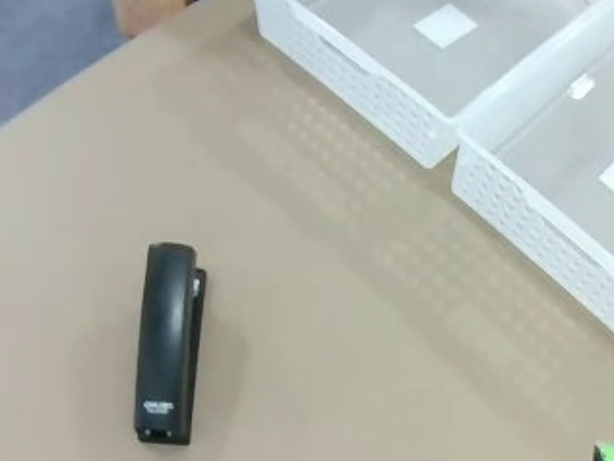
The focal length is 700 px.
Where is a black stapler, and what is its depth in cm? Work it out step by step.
Location: (173, 307)
Edges: (158, 443), (179, 244)
Span in the image = sqrt((179 - 158)^2 + (443 - 244)^2) = 200 px
True span: about 11.9 cm
Depth = focal length * true span / span in the image = 700 * 11.9 / 200 = 41.6 cm
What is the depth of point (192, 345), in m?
0.43
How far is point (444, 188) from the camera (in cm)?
52.1
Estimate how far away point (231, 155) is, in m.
0.52
